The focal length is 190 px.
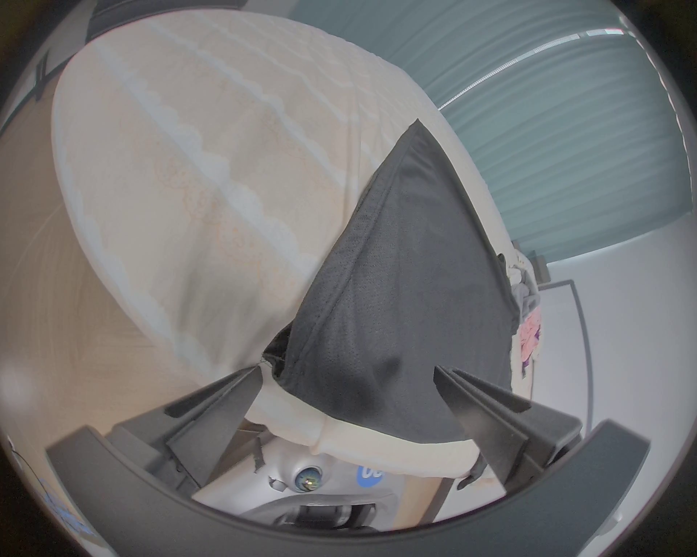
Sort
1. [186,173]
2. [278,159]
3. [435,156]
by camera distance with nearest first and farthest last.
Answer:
[186,173], [278,159], [435,156]

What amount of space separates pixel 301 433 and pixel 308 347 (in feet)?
0.204

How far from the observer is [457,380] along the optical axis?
7.3 centimetres

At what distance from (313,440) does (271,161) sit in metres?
0.181

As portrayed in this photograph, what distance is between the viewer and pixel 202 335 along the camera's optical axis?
7.2cm

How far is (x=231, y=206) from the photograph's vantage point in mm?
86

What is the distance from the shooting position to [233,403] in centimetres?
6.2

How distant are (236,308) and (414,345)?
13.1 cm

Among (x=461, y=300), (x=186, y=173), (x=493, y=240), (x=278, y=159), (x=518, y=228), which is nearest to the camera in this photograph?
(x=186, y=173)

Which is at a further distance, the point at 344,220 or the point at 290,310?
the point at 344,220

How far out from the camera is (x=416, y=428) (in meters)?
0.132

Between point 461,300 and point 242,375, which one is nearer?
point 242,375

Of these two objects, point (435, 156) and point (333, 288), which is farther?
point (435, 156)

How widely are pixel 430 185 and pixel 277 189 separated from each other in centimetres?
22.7

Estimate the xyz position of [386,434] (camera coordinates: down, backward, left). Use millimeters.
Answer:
(115, -113, -28)

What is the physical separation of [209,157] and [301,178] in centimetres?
5.9

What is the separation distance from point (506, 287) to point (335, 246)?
1.868ft

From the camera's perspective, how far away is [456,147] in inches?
24.77

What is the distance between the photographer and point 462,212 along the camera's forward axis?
319 mm

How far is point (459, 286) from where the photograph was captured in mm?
223

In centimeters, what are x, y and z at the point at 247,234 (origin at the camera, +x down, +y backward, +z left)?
(-2.3, -9.0, 5.2)

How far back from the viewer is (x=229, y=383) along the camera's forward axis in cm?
6.5

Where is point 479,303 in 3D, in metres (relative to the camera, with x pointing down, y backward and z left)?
(0.040, -0.268, -0.215)
